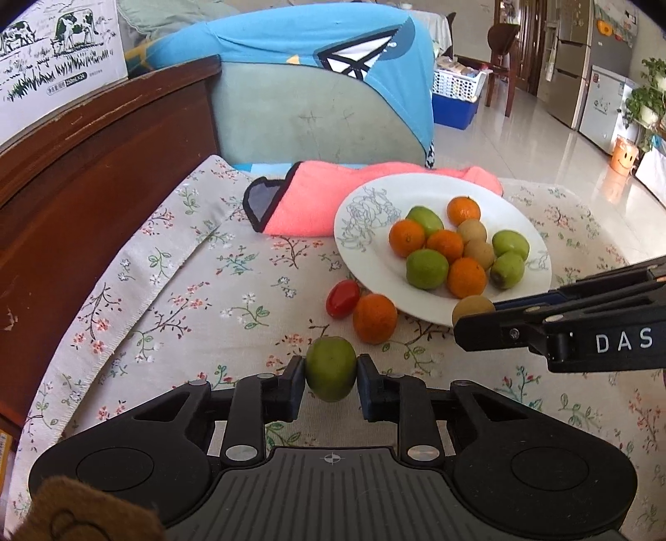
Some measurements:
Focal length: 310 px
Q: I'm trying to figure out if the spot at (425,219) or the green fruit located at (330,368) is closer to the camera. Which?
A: The green fruit located at (330,368)
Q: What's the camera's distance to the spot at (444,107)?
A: 1472 mm
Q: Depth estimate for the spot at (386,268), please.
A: 240 mm
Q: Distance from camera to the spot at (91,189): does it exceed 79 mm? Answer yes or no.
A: Yes
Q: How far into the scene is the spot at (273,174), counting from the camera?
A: 402 mm
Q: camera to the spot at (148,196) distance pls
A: 273 mm
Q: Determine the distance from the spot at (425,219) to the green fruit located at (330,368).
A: 169 mm
